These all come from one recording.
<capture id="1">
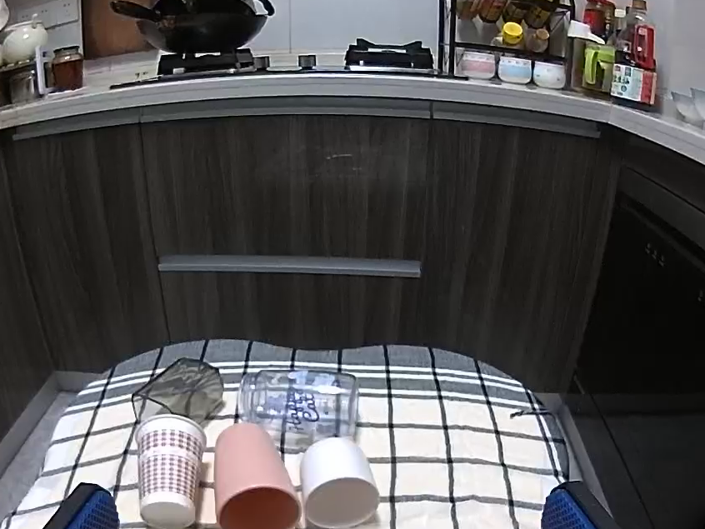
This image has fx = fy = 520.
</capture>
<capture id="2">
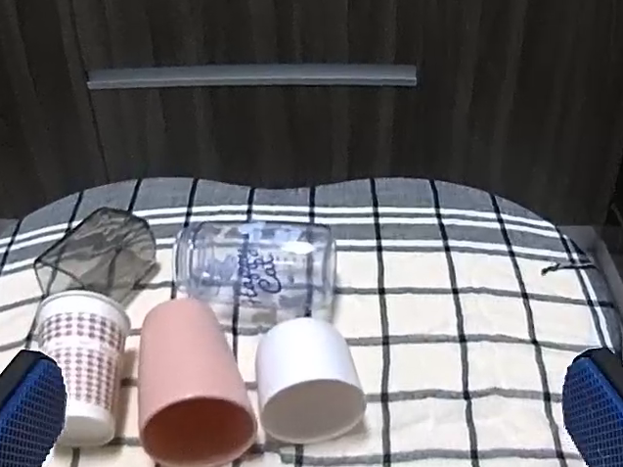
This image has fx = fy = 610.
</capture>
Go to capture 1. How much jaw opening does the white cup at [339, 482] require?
That'd be about 0.062 meters.
